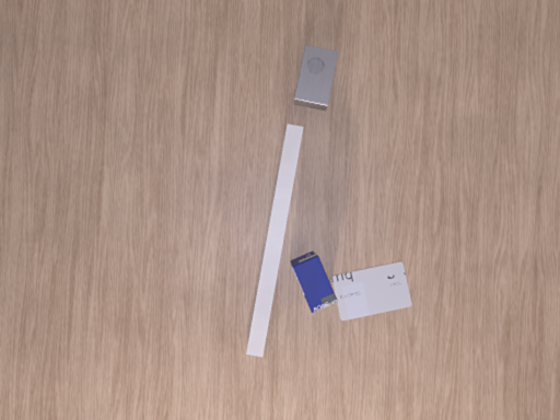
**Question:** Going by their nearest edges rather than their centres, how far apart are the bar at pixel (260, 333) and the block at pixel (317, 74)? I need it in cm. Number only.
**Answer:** 2.8

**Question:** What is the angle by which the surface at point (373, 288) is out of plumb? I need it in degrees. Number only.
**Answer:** 90

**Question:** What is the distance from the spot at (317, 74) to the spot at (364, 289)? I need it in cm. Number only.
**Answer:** 25.6

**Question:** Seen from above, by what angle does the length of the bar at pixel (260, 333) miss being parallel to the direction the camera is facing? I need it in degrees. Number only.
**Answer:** 11

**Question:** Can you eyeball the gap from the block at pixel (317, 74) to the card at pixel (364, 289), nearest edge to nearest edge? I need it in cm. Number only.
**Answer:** 19.4

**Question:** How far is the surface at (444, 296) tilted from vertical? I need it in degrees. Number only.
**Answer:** 90

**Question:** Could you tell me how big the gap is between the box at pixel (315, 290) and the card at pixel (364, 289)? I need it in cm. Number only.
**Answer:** 0.6

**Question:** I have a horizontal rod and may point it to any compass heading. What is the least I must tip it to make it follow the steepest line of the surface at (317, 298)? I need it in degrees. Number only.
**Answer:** 0

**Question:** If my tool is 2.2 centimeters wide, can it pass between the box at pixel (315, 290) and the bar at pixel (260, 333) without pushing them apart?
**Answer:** No

